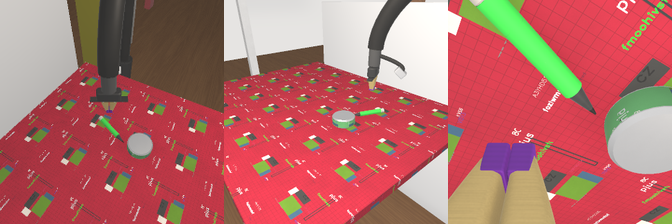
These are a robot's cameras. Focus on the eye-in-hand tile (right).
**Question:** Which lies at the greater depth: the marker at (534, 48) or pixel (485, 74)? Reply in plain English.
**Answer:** Of the marker at (534, 48) and pixel (485, 74), the one with the larger depth is pixel (485, 74).

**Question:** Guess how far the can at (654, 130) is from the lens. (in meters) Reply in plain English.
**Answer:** The can at (654, 130) is at a depth of 0.206 m.

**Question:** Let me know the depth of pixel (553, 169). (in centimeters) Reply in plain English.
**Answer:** From the viewpoint of this photo, pixel (553, 169) is 29.8 cm away.

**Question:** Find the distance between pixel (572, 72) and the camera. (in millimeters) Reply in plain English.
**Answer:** From the lens, pixel (572, 72) is about 212 mm away.

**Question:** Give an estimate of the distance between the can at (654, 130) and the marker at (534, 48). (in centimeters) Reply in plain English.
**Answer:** The can at (654, 130) and the marker at (534, 48) sit about 11.3 cm from each other.

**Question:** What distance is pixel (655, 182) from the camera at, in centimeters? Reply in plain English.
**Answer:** Measured from the camera, pixel (655, 182) is 31.5 cm away.

